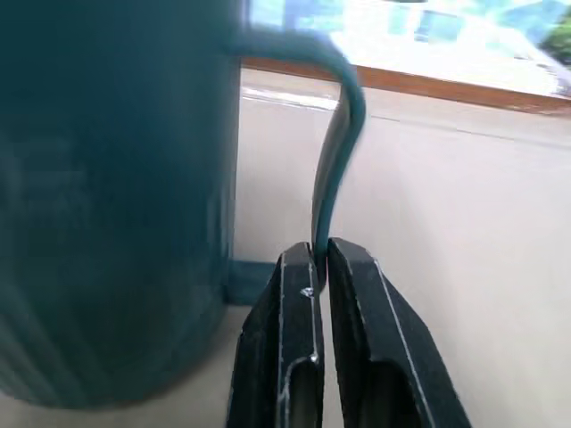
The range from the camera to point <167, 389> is 10 cm.
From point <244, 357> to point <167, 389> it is 5 cm.
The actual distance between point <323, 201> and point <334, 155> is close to 1 cm.
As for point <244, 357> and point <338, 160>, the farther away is point <338, 160>.
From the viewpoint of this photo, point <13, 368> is 8 cm away.
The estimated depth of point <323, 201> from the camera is 8 cm.
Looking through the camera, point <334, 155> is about 8 cm away.
